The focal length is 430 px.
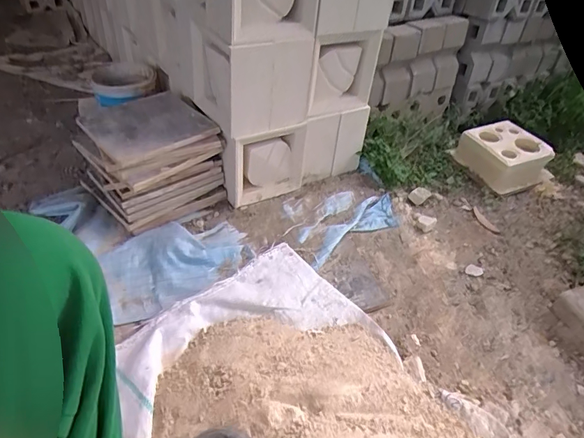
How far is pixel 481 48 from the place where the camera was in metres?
1.39

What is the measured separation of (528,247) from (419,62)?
2.041 feet

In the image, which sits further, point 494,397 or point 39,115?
point 39,115

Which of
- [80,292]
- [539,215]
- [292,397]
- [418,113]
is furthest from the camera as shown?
[418,113]

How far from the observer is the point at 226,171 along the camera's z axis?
1049 millimetres

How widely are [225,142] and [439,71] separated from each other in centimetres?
77.3

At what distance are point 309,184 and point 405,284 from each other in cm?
39.4

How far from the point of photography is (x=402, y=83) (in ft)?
4.22

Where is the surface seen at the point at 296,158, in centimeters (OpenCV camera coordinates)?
(1.3, -15.9, 113.0)

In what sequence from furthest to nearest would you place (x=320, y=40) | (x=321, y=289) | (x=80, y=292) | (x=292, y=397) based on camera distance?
(x=320, y=40)
(x=321, y=289)
(x=292, y=397)
(x=80, y=292)

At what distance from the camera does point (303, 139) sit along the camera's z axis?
1.10 metres

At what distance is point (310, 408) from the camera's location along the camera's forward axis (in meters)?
0.65

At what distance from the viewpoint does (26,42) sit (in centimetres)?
150.6

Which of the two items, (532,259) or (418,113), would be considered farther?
(418,113)

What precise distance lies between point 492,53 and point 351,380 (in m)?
1.22

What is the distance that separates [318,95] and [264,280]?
50.6cm

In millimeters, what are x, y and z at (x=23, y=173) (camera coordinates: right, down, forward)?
(-720, -123, 1149)

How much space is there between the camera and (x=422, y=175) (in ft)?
4.26

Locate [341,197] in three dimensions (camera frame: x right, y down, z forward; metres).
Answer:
(0.135, -0.060, 1.165)

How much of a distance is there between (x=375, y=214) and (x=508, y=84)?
833 millimetres

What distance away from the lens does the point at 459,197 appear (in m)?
1.24

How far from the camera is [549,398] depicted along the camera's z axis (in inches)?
29.69

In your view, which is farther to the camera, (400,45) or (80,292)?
(400,45)
